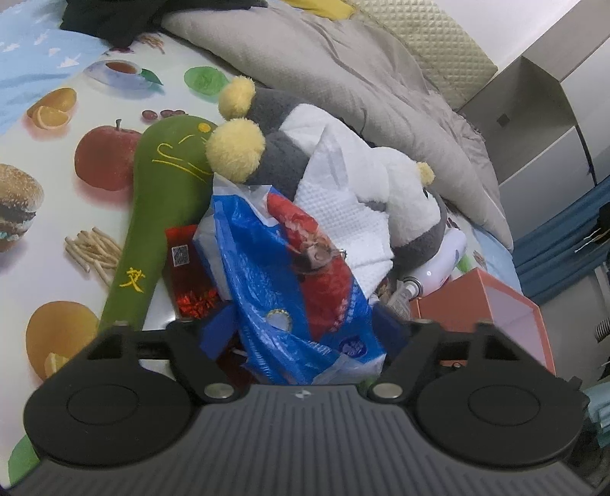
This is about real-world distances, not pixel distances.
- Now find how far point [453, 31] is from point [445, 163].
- They're about 142.3 centimetres apart.
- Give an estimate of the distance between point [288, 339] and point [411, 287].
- Approximately 23.3 centimetres.
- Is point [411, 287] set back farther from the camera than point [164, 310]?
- Yes.
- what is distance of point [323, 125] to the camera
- Depth: 25.7 centimetres.
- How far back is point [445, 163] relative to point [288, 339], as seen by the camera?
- Looks like 40.8 centimetres.
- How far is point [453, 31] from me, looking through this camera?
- Its depth is about 122.0 centimetres.
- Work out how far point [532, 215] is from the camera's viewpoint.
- About 173.8 centimetres from the camera.
